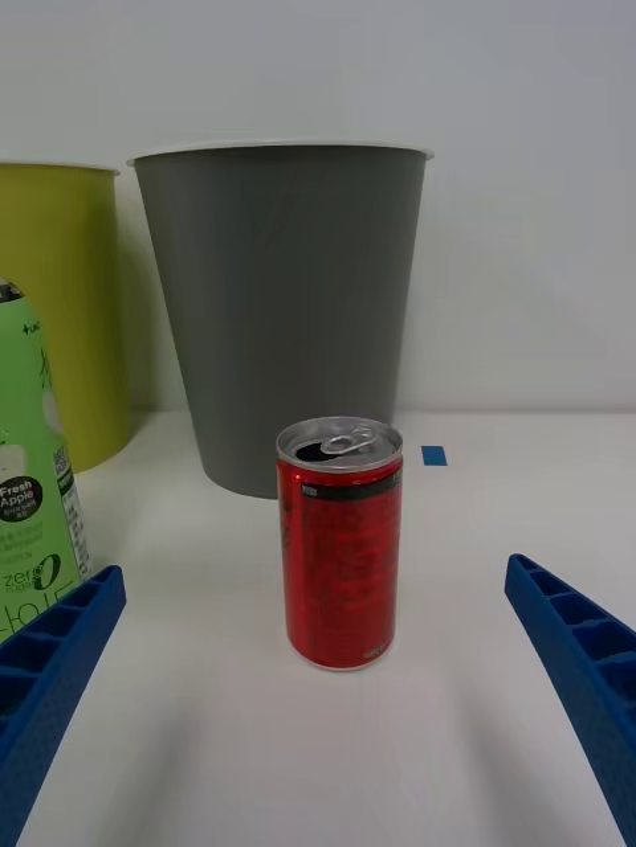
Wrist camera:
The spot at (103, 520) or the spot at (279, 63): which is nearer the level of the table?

The spot at (103, 520)

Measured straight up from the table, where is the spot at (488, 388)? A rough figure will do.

2cm

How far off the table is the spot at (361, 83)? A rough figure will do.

29cm

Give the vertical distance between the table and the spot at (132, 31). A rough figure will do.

34cm

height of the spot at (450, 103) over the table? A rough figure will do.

28cm

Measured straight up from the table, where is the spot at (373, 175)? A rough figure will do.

21cm

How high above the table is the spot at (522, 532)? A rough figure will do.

0cm

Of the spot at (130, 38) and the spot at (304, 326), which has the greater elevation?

The spot at (130, 38)

